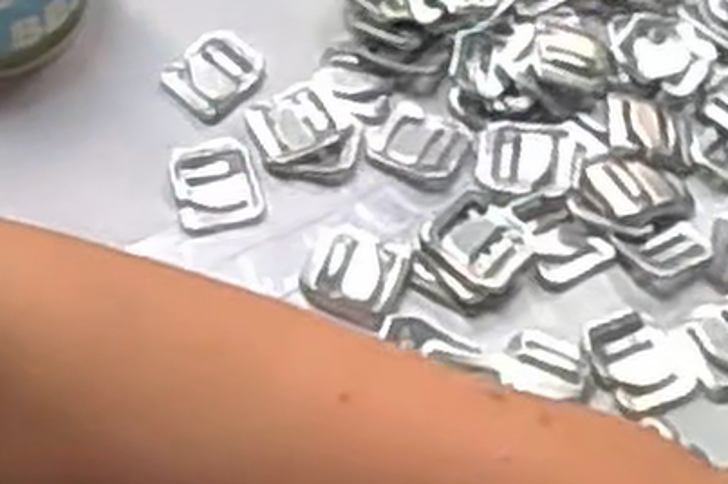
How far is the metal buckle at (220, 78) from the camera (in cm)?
54.1
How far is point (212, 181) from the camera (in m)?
0.509
